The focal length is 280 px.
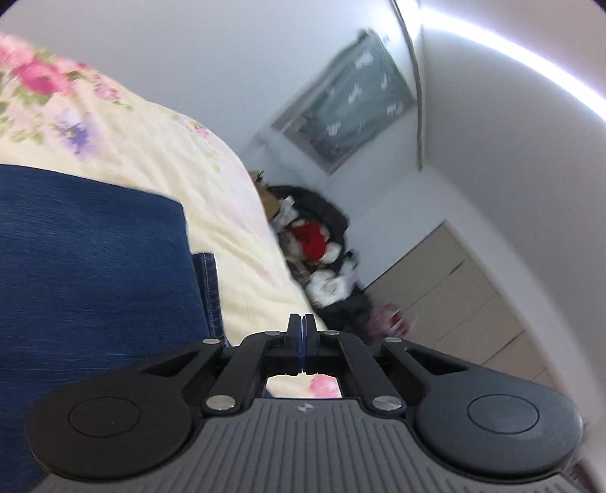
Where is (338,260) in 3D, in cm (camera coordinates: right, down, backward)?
(25.0, 4.8, -211.8)

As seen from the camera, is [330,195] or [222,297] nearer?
[222,297]

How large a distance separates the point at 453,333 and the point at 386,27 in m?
2.56

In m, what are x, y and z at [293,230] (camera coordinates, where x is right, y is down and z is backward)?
(-0.081, -0.169, -1.995)

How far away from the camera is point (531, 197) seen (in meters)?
1.66

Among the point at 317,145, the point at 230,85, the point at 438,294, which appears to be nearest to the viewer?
the point at 230,85

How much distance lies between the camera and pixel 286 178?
2.17 meters

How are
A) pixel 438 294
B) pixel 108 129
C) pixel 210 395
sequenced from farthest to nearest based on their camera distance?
pixel 438 294 > pixel 108 129 > pixel 210 395

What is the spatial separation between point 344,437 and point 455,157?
2.81 m

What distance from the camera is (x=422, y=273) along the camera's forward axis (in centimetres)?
253.6

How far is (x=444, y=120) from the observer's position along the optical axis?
6.847ft

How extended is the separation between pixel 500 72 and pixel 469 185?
1275mm

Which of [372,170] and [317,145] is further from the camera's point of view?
[372,170]

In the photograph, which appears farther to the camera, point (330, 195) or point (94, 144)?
point (330, 195)

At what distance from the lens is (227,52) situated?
4.037ft

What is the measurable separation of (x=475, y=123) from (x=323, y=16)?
4.618ft

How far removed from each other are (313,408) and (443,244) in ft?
9.15

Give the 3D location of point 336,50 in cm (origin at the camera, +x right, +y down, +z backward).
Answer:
(20.7, -132.7, -148.6)

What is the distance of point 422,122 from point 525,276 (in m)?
1.75

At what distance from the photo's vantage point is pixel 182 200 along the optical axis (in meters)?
0.30

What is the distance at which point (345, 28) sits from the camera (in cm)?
137.3

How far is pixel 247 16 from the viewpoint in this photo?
1103mm

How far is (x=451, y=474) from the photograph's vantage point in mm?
36
